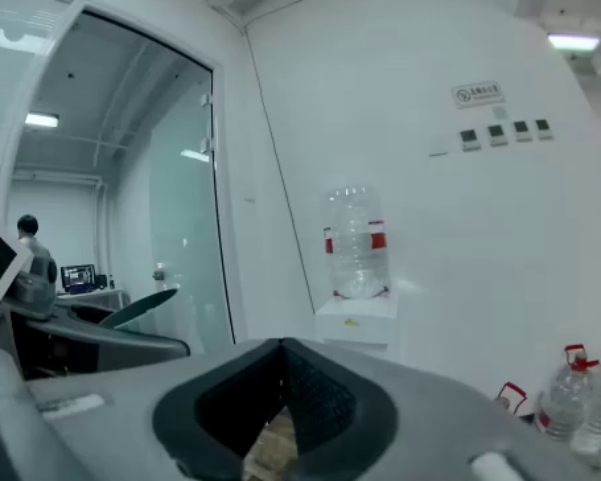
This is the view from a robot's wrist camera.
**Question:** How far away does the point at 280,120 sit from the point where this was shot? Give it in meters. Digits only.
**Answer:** 1.16

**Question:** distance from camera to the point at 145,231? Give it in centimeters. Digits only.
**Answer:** 199

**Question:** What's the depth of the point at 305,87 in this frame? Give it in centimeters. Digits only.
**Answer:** 107

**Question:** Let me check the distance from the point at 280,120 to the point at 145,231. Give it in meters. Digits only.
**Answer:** 2.04

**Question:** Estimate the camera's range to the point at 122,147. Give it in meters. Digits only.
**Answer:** 2.55

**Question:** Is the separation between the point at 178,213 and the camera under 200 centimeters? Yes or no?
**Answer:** Yes

